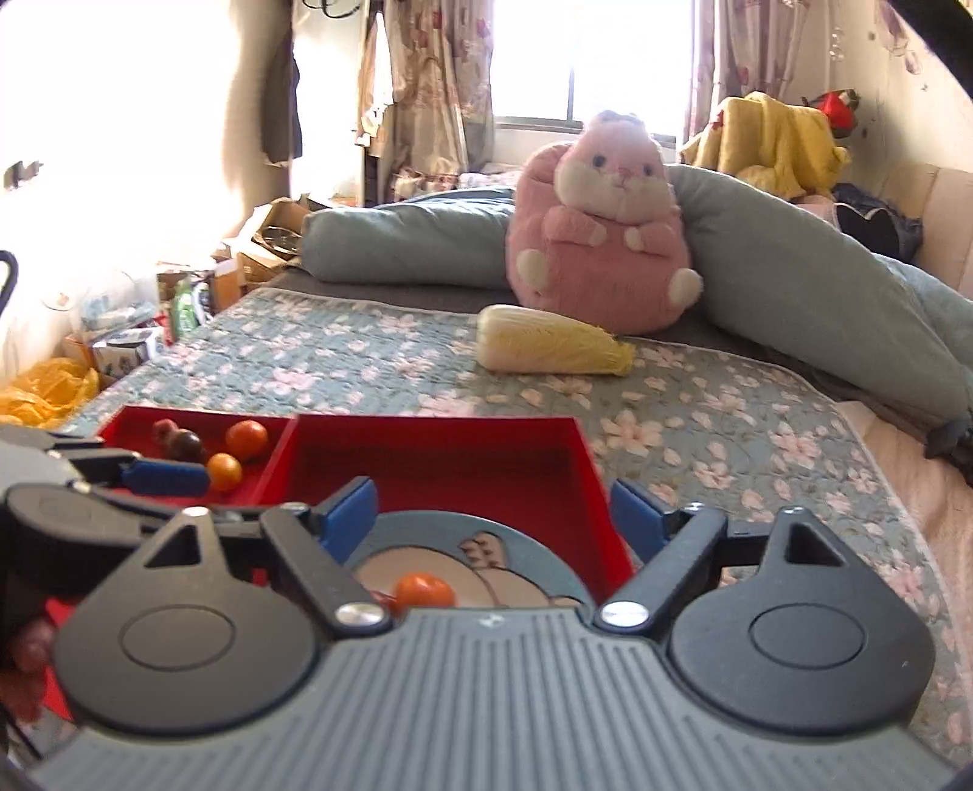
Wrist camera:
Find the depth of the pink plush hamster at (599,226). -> 641 millimetres
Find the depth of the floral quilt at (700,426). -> 469 millimetres
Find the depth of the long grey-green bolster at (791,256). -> 621 millimetres
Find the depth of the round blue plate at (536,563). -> 276 millimetres
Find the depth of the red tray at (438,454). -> 367 millimetres
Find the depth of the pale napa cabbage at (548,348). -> 540 millimetres
